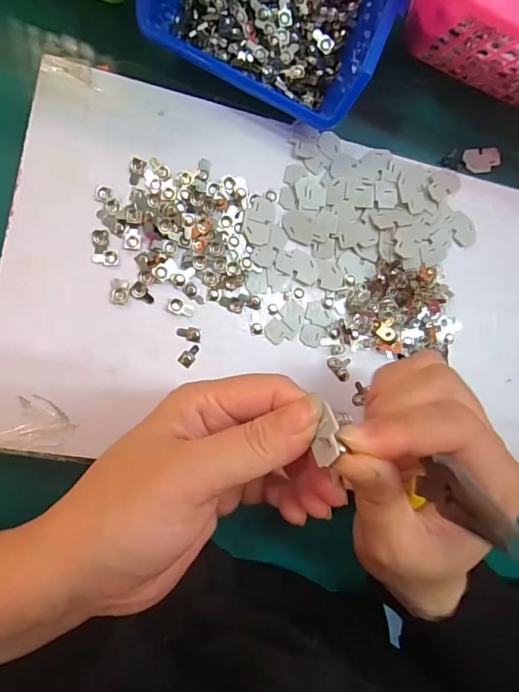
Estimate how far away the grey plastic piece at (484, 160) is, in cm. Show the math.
Opposite edges: (461, 161), (501, 158)
Actual span ≈ 2.7 cm
Span in pixels = √((501 - 461)² + (161 - 158)²) = 40 px
Focal length ≈ 430 px
Depth = focal length · actual span / span in pixels = 430 · 2.7 / 40 = 29.0 cm
